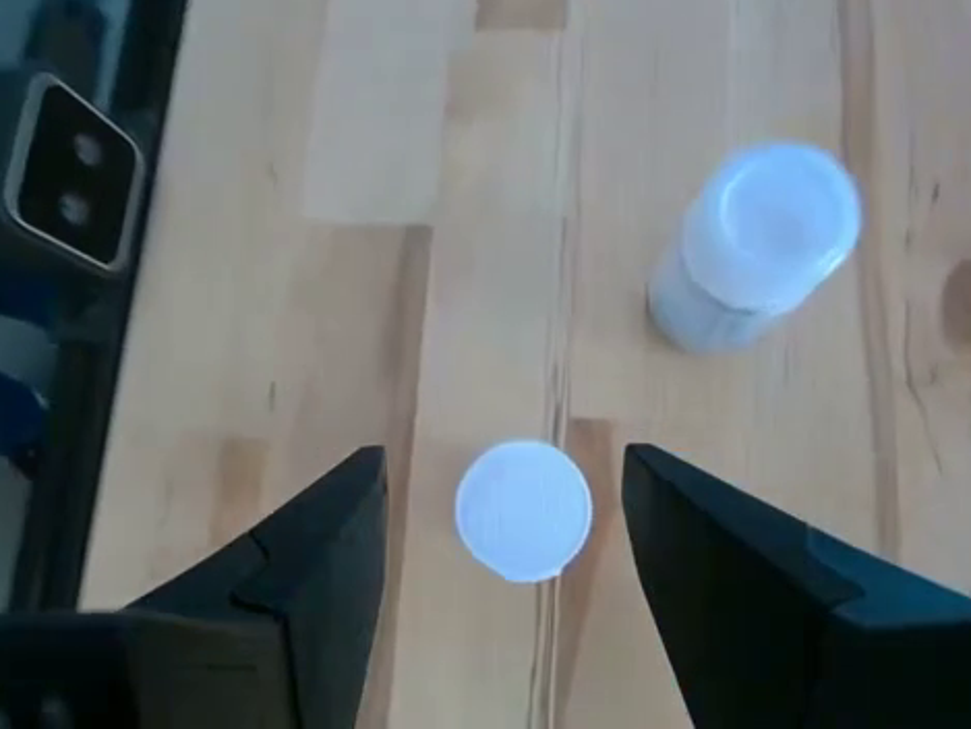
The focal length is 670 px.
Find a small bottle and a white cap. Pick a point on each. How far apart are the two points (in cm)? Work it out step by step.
Small bottle: pixel (773, 220), depth ~ 13.8 cm
White cap: pixel (524, 493), depth ~ 13.1 cm
Difference in the image plane ~ 7.5 cm
Depth difference = 13.8 - 13.1 = 0.7 cm
Total distance = sqrt(difference in the image plane**2 + depth difference**2) = sqrt(7.5**2 + 0.7**2) = 7.5 cm
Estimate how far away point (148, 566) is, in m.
0.195
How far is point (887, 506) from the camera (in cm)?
17.8
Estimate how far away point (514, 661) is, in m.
0.179
